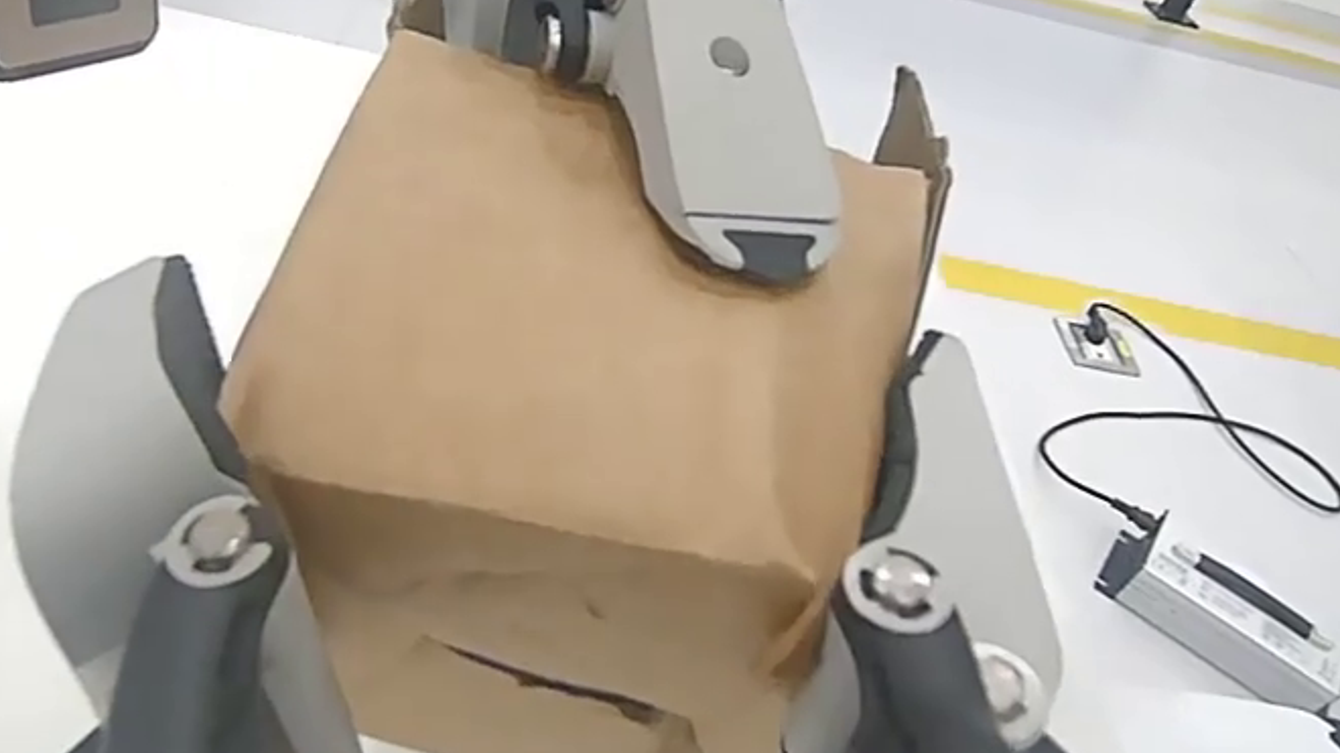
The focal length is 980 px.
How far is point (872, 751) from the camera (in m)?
0.08
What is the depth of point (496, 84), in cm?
12.8
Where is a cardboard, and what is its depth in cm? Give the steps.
Position in the image: (571, 473)
Endpoints: (256, 310), (876, 468)
Span in the image = √((876 - 256)² + (468 - 310)²) = 640 px
Real span ≈ 6.9 cm
Distance = focal length · real span / span in the image = 980 · 6.9 / 640 = 10.6 cm
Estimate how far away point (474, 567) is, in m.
0.10
